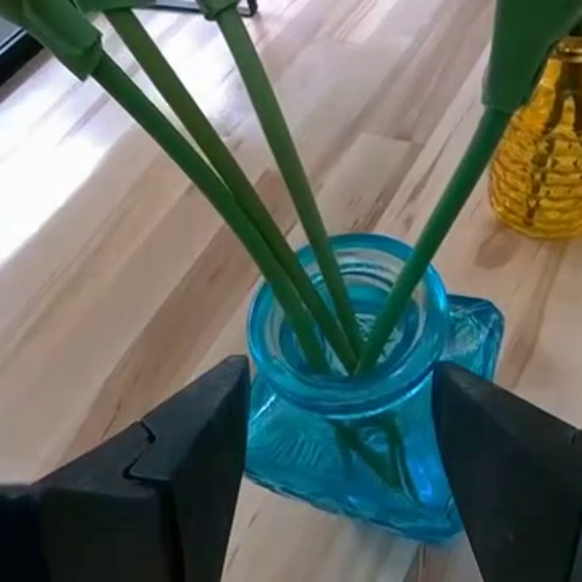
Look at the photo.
To avoid the yellow vase near [576, 136], the gripper should sidestep left.
Compared with the yellow vase near [576, 136], the blue vase near [341, 445] sits to the left in the photo.
the yellow vase near [576, 136] is the destination; in depth from the camera, the blue vase near [341, 445] goes farther
Sliding the yellow vase near [576, 136] over to the blue vase near [341, 445] would move it in the image in this vertical direction: down.
